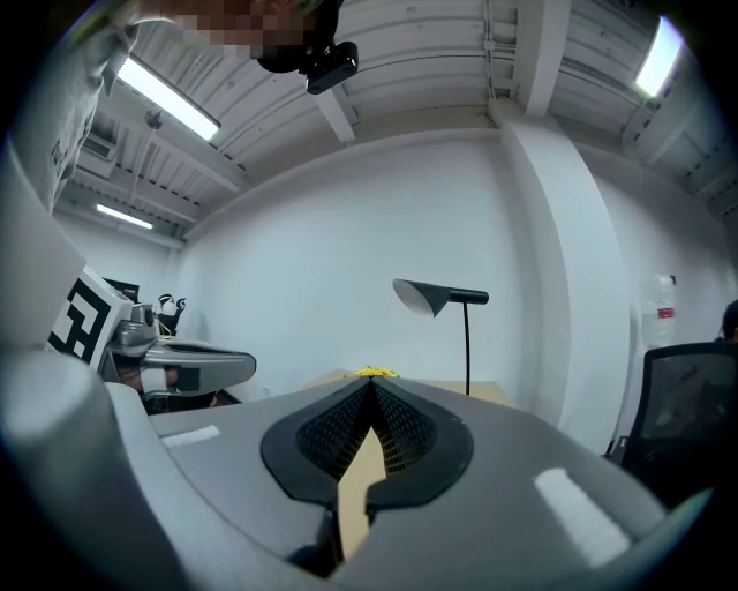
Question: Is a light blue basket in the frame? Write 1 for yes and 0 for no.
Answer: 0

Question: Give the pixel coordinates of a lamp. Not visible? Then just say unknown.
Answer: (437,297)

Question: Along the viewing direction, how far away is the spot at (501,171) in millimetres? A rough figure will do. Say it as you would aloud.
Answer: nine hundred thirty-five millimetres

